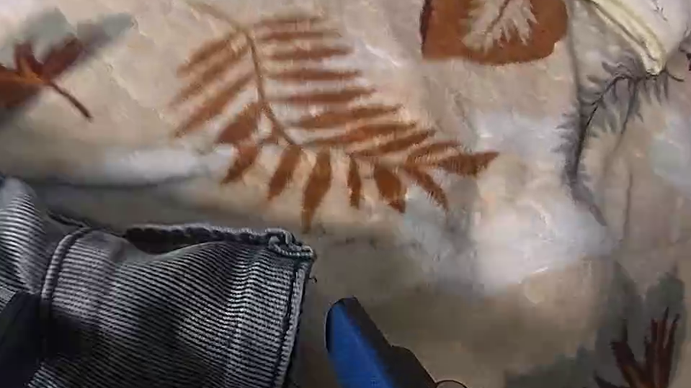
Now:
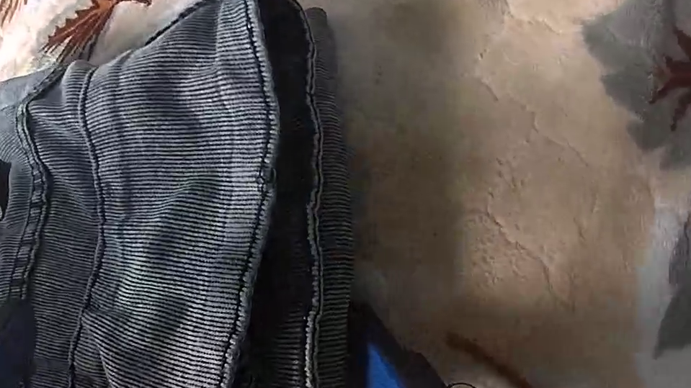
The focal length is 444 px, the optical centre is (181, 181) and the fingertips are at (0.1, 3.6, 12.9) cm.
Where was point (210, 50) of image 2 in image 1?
[224, 304]
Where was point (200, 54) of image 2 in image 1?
[210, 303]
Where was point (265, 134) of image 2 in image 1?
out of view
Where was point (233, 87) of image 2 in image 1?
[243, 362]
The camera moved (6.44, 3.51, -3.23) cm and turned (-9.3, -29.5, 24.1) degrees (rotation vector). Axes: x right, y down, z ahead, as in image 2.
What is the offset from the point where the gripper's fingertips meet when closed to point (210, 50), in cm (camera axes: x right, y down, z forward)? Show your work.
In image 1: (224, 304)
Lens distortion: small
Without the rotation = (224, 304) rotated by (9.3, 29.5, -24.1) degrees = (525, 161)
Disparity in x = 525 - 210 = 315 px
Pixels from centre = 525 - 181 = 344 px
Depth = (focal length * move right - pixels from centre * move ahead) / disparity = (444 * 6.44 - 344 * (-3.23)) / 315 = (2859.36 - (-1111.12)) / 315 = 3970.48 / 315 = 12.6 cm
Right of the camera: about 0.9 cm
Down from the camera: about -3.9 cm
Offset = (right, down, depth) - fingertips = (0.9, -3.9, 12.6) - (0.1, 3.6, 12.9) = (0.8, -7.5, -0.3) cm
Is that point where the fingertips would close? no
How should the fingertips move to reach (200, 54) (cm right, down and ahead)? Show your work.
In image 1: (210, 303)
Lens distortion: small
Without the rotation = (210, 303) rotated by (9.3, 29.5, -24.1) degrees = (505, 166)
Disparity in x = 505 - 200 = 305 px
Pixels from centre = 505 - 181 = 324 px
Depth = (focal length * move right - pixels from centre * move ahead) / disparity = (444 * 6.44 - 324 * (-3.23)) / 305 = (2859.36 - (-1046.52)) / 305 = 3905.88 / 305 = 12.8 cm
Right of the camera = (x - centre x) * depth / focal length = (200 - 181) * 12.8 / 444 = 0.5 cm
Down from the camera = (y - centre y) * depth / focal length = (54 - 181) * 12.8 / 444 = -3.7 cm
Offset = (right, down, depth) - fingertips = (0.5, -3.7, 12.8) - (0.1, 3.6, 12.9) = (0.4, -7.3, -0.1) cm
Is that point where the fingertips would close? no
